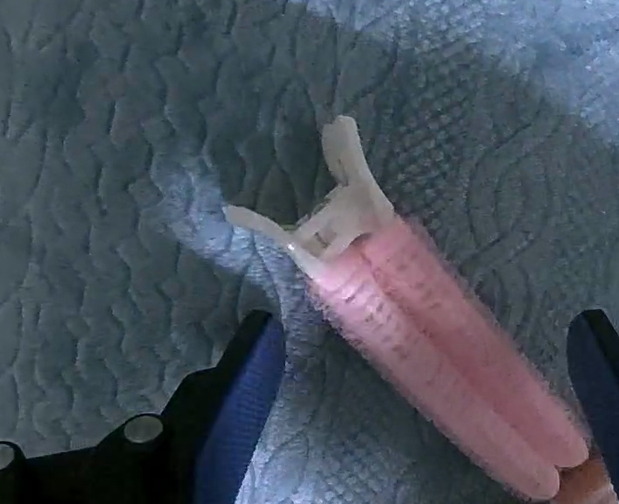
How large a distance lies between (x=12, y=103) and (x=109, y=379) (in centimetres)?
7.0

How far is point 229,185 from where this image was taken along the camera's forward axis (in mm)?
122

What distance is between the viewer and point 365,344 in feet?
0.362

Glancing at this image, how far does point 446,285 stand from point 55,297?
0.301 ft

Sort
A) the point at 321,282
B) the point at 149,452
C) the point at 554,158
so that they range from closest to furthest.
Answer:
the point at 149,452, the point at 321,282, the point at 554,158

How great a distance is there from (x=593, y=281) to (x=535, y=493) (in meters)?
0.060

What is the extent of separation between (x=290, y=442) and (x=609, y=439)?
77 millimetres

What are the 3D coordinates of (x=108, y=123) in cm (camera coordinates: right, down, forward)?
(-4.8, -2.8, 11.8)

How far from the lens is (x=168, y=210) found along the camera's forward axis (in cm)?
12.1

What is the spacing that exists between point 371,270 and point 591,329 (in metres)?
0.046

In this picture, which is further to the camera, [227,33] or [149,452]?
[227,33]

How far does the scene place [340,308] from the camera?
107 mm

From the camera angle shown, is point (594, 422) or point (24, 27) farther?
point (24, 27)

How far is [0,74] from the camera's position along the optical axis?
0.114 meters

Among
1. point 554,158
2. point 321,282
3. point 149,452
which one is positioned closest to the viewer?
point 149,452

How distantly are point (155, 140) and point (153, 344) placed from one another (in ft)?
0.155

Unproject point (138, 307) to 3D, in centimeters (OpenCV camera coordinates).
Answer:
(-4.1, 1.4, 12.4)

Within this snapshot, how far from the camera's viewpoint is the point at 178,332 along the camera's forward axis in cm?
12.6

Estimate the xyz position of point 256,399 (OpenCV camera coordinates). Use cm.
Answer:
(-1.2, 3.0, 10.9)

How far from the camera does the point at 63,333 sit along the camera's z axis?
0.404ft

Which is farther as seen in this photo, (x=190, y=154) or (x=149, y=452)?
(x=190, y=154)

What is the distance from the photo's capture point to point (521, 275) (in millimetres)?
130

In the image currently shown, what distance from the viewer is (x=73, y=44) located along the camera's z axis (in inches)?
4.49
